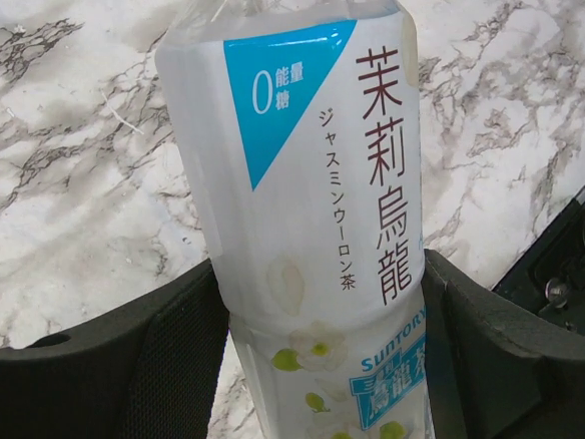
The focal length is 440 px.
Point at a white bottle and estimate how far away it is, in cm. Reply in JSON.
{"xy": [287, 50], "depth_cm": 7.9}
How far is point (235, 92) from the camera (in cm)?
8.2
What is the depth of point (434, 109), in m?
0.418
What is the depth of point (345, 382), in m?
0.109
